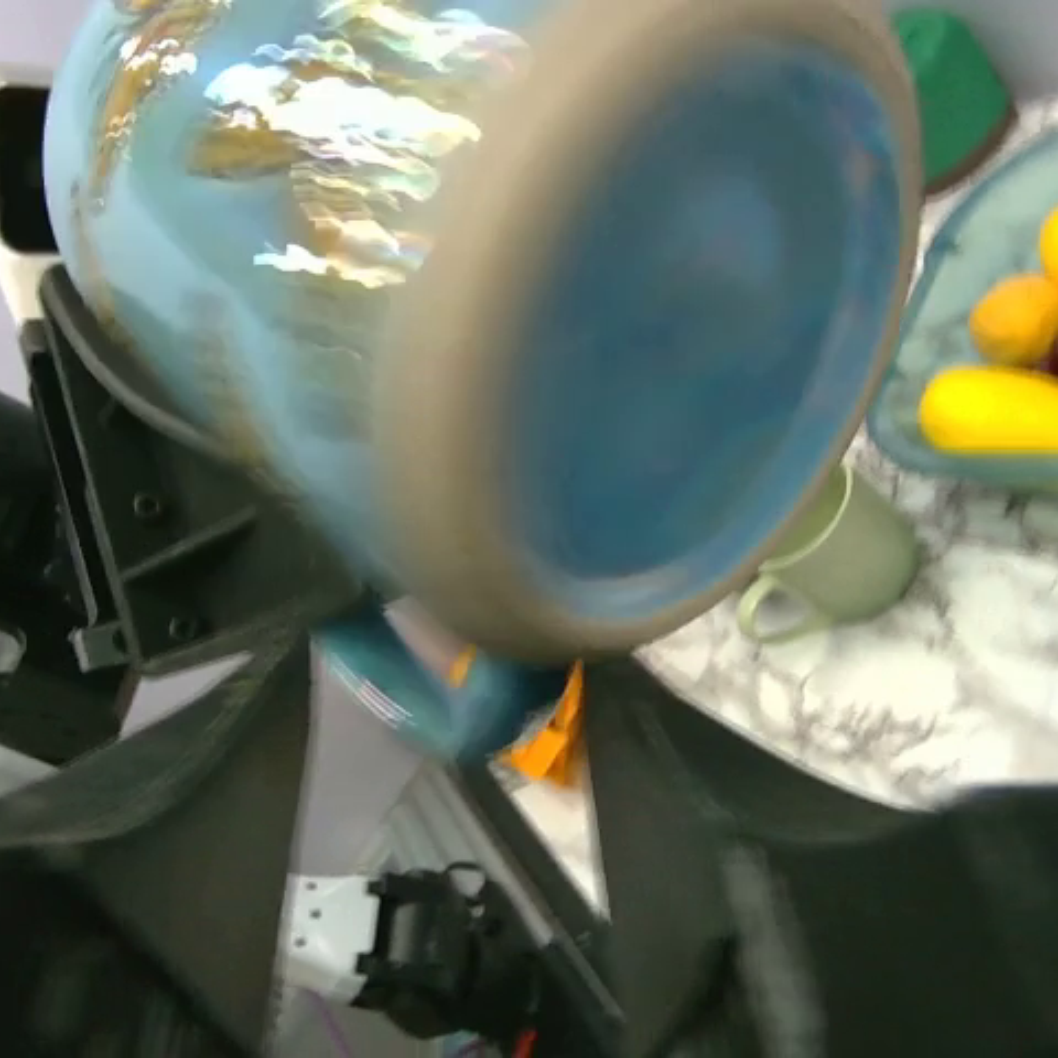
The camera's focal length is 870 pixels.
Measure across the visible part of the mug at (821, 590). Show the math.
Real size ~ 11.7 cm
Edges: (782, 640), (891, 505)
Size in the image = sqrt((891 - 782)**2 + (640 - 505)**2) = 174 px
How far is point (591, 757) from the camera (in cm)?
12.1
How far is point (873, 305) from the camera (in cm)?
10.6
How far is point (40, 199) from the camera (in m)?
0.213
